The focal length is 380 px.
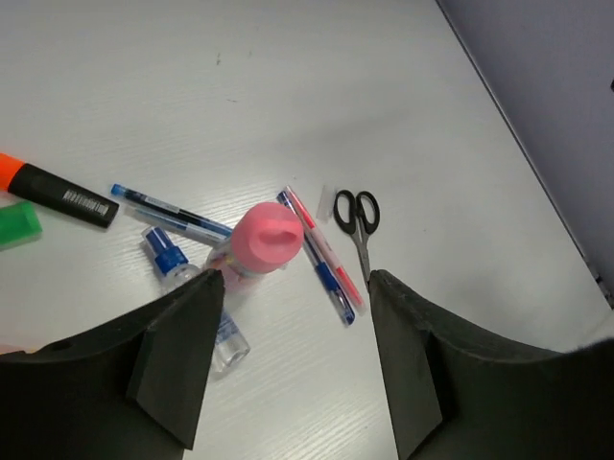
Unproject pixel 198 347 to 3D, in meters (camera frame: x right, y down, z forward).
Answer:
(-0.035, 0.035, 0.117)

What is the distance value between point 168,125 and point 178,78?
6.0 cm

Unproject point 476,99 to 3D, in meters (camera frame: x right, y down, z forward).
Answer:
(0.274, -0.224, 0.613)

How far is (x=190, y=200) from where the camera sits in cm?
34.8

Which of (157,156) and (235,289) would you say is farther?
(157,156)

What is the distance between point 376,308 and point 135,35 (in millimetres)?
392

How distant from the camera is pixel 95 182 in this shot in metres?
0.32

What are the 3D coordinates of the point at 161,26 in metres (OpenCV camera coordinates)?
(-0.158, -0.224, 0.397)

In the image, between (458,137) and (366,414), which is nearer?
(366,414)

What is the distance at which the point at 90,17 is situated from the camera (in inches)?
14.38

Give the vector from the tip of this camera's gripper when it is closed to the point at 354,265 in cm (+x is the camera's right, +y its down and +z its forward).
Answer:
(5.4, 1.6, 25.2)

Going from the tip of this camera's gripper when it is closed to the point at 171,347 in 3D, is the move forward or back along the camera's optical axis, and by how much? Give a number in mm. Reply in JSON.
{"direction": "back", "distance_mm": 53}

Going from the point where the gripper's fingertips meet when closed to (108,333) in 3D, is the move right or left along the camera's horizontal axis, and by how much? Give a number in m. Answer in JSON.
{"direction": "left", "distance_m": 0.039}

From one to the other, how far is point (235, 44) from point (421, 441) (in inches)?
17.88

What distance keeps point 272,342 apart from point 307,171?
0.19m

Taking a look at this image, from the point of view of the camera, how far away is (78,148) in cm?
32.0

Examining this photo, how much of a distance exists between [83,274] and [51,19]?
0.25 metres

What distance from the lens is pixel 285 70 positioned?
17.81 inches

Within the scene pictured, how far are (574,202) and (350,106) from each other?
447mm

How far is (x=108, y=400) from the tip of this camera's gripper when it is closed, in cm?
8.9

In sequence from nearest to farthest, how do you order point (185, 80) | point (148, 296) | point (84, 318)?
point (84, 318), point (148, 296), point (185, 80)

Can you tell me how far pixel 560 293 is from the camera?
1.770ft

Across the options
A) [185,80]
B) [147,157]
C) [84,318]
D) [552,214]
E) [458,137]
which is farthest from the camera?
[552,214]

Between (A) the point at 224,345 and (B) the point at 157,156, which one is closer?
(A) the point at 224,345

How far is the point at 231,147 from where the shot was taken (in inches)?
15.18

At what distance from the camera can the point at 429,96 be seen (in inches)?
22.04

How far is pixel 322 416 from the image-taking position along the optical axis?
332 millimetres
